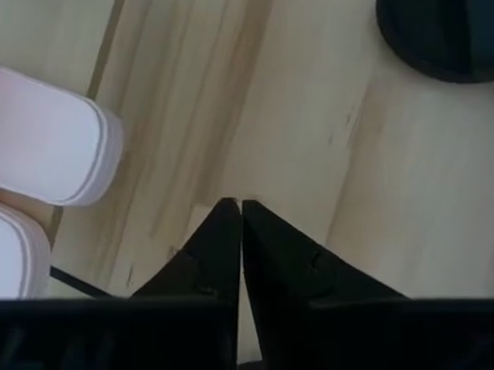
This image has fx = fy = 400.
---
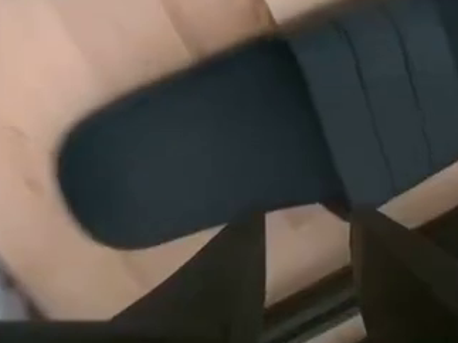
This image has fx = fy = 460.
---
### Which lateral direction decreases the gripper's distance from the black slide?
right

